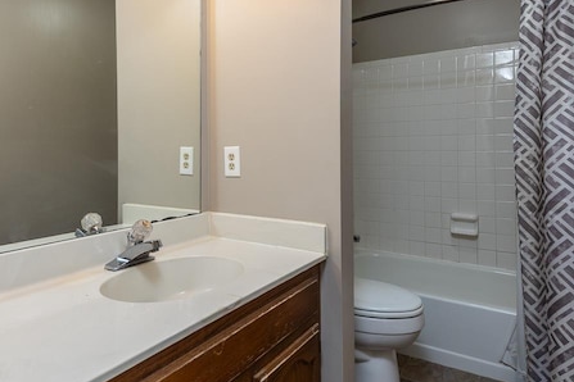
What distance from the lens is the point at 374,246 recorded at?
9.57 ft

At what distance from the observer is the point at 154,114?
1.40 meters

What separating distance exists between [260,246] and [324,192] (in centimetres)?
32

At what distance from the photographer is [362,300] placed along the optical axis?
1750mm

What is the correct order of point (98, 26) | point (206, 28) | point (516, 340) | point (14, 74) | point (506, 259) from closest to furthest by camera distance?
point (14, 74) → point (98, 26) → point (206, 28) → point (516, 340) → point (506, 259)

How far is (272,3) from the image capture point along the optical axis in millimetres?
1333

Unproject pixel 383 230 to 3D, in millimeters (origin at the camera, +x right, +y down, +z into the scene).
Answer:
(738, 294, 2881)

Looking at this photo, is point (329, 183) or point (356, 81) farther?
point (356, 81)

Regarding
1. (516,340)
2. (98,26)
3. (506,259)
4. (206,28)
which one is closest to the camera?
(98,26)

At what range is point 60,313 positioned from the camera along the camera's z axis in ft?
2.61

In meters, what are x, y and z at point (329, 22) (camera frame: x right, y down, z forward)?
(0.14, -0.58, 1.23)

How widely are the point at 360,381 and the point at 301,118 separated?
50.1 inches

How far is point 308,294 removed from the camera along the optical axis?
47.7 inches

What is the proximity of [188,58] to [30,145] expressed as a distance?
691 millimetres

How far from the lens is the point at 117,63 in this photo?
4.09ft

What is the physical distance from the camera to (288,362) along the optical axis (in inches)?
42.1

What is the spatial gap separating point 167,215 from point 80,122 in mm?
450

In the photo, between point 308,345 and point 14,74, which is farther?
point 308,345

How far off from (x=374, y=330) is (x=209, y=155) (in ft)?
3.44

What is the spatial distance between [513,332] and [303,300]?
1.40m

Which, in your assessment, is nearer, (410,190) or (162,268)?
(162,268)

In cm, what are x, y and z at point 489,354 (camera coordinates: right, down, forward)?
(105, 85, 201)

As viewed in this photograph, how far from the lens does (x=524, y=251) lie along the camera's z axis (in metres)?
1.80
